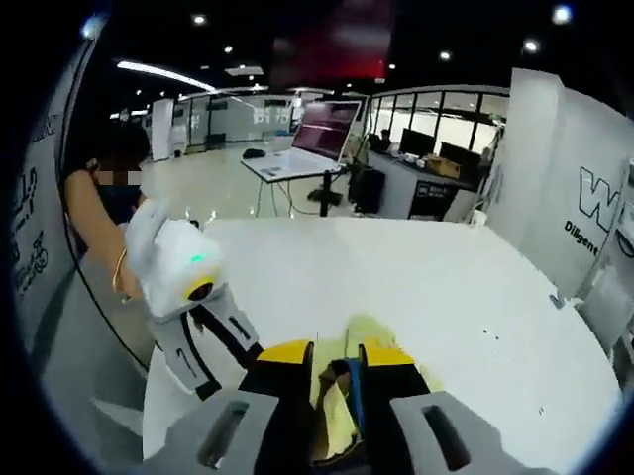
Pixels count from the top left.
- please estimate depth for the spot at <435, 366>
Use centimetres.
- ~32.0 centimetres
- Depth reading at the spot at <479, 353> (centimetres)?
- ~31.0 centimetres
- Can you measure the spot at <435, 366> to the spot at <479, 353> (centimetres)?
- ~11.0 centimetres
